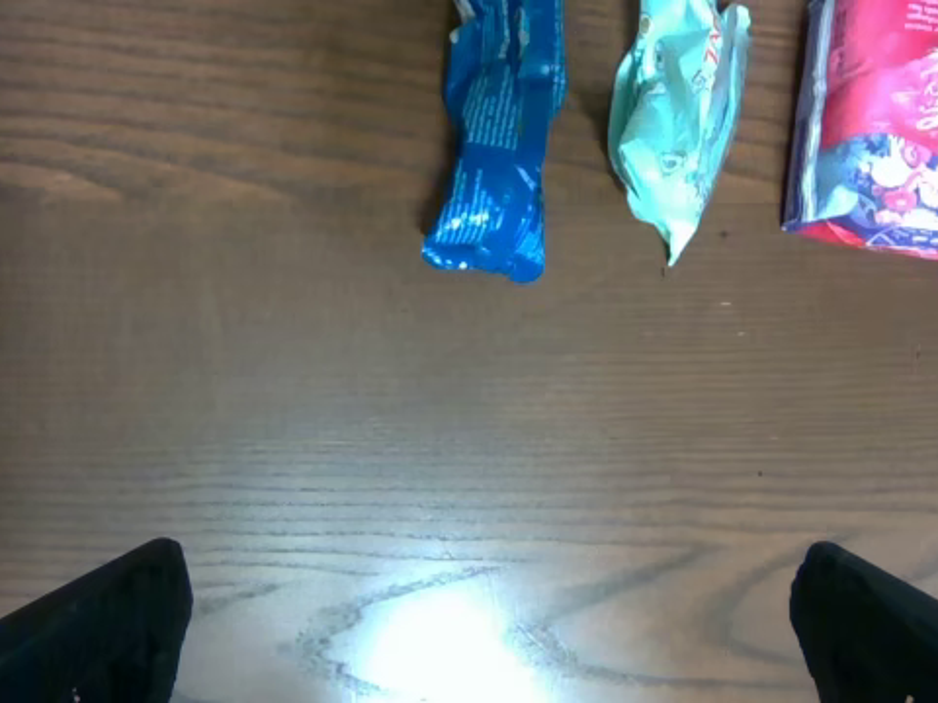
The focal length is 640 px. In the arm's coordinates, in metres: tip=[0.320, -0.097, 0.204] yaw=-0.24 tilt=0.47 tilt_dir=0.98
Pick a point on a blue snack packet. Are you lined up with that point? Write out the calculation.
Blue snack packet: pixel (507, 59)
Spot straight below the gripper: (410, 415)
Gap right in the picture: about 0.039 m
Gap up in the picture: about 0.159 m
Picture right, in the arm's axes = (cos(yaw), sin(yaw)) = (cos(-0.24), sin(-0.24)) = (0.971, -0.238)
Picture up, in the arm's axes = (-sin(yaw), cos(yaw)) = (0.238, 0.971)
Move = gap right * picture right + gap up * picture up = 0.039 * (0.971, -0.238) + 0.159 * (0.238, 0.971) = (0.076, 0.145) m
Goal = tip + move = (0.320, -0.097) + (0.076, 0.145) = (0.396, 0.048) m
Length of the move = sqrt(0.076^2 + 0.145^2) = 0.164 m
Lined up (within 0.02 m)? 0.164 >= 0.02, so no
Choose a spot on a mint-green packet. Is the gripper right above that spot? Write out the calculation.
Mint-green packet: pixel (684, 65)
Spot straight below the gripper: (410, 415)
Gap right in the picture: about 0.117 m
Gap up in the picture: about 0.158 m
Picture right, in the arm's axes = (cos(yaw), sin(yaw)) = (cos(-0.24), sin(-0.24)) = (0.971, -0.238)
Picture up, in the arm's axes = (-sin(yaw), cos(yaw)) = (0.238, 0.971)
Move = gap right * picture right + gap up * picture up = 0.117 * (0.971, -0.238) + 0.158 * (0.238, 0.971) = (0.151, 0.126) m
Goal = tip + move = (0.320, -0.097) + (0.151, 0.126) = (0.471, 0.029) m
Length of the move = sqrt(0.151^2 + 0.126^2) = 0.197 m
Lined up (within 0.02 m)? 0.197 >= 0.02, so no
